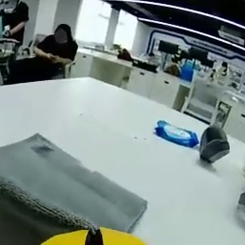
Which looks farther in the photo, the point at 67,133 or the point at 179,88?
the point at 179,88

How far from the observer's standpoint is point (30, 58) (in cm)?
217.9

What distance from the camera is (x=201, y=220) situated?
38.8cm

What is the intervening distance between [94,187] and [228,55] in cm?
706.3

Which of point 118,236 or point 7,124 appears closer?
point 118,236

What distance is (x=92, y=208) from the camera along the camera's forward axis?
34.0cm

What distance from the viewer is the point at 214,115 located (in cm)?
258.1

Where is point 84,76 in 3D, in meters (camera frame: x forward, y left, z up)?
(3.543, 0.670, 0.837)

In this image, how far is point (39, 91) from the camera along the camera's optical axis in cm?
90.0

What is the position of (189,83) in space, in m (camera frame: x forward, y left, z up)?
(3.167, -1.113, 0.649)

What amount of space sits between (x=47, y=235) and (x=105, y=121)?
0.517m

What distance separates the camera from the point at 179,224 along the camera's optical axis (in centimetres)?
36.3

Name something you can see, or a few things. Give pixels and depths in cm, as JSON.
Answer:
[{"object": "towel", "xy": [44, 179], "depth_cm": 37.0}, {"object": "table", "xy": [201, 213], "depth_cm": 41.2}]

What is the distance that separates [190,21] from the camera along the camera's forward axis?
6007 mm

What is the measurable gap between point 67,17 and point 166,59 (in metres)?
3.179

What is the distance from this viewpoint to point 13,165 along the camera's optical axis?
37.5 centimetres

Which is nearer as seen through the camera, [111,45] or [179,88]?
[179,88]

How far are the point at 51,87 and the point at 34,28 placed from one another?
4399 millimetres
